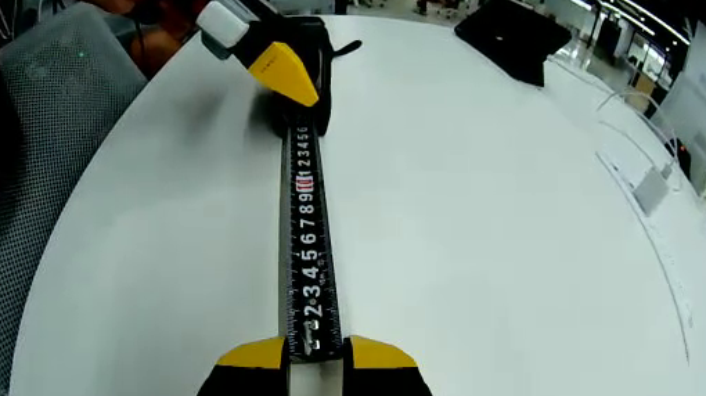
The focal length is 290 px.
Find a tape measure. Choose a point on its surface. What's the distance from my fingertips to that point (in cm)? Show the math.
Where the fingertips would meet: pixel (326, 326), depth ≈ 12.5 cm
Tape measure: pixel (312, 301), depth ≈ 12.2 cm
Ahead = object depth − fingertip depth = 12.2 − 12.5 = -0.3 cm
Right of the fingertips ≈ -0.7 cm
Down from the fingertips ≈ -1.4 cm
Total distance = √(ahead² + right² + down²) = √((-0.3)² + (-0.7)² + (-1.4)²) = 1.6 cm
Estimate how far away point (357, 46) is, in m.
0.382
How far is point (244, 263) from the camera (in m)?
0.158
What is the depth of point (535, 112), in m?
0.301
